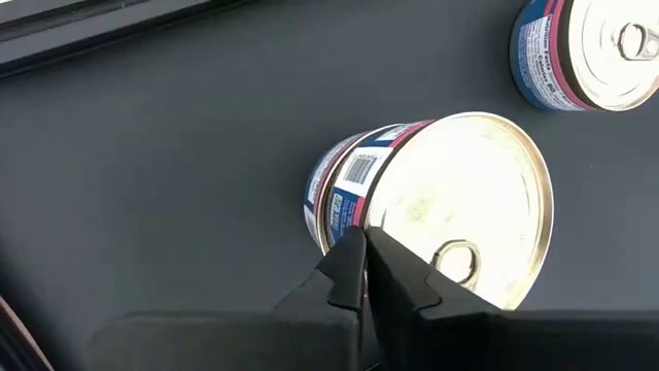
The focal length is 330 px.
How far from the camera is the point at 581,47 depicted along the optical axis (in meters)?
0.183

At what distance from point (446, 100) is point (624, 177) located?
0.595 ft

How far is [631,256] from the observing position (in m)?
0.284

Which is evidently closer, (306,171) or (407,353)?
(407,353)

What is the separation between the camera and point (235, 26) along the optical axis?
0.550 feet

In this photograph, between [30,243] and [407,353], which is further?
[30,243]

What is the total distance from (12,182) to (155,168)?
0.059m

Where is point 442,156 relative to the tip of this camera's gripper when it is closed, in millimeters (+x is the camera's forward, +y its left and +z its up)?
(7, -28, 31)

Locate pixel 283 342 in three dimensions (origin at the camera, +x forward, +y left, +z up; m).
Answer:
(0.035, 0.005, -0.016)

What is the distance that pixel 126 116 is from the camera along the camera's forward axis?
0.522 feet

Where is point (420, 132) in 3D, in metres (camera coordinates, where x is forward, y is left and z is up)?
(0.113, -0.030, 0.019)

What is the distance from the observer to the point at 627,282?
0.944ft

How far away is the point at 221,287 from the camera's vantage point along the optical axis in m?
0.184

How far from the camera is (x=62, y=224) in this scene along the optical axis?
15.7 cm

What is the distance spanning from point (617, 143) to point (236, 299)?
0.998ft

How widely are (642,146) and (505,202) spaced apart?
235mm

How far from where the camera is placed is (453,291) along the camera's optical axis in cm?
6.5

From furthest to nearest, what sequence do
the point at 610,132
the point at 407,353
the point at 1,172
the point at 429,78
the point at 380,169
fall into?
the point at 610,132
the point at 429,78
the point at 1,172
the point at 380,169
the point at 407,353

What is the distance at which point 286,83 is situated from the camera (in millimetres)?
179

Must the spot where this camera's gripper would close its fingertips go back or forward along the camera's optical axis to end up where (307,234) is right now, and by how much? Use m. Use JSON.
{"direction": "forward", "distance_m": 0.084}

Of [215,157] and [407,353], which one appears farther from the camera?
[215,157]

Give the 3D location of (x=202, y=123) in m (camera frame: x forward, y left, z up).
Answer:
(0.169, 0.066, 0.033)

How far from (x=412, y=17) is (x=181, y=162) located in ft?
0.506

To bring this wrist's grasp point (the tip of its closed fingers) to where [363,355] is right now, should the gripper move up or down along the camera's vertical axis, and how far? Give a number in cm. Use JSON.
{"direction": "down", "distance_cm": 8.6}

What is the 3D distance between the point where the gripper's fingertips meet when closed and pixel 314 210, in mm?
47

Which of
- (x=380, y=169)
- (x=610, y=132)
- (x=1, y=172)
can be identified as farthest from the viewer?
(x=610, y=132)

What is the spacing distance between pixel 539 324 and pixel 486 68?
0.715 ft
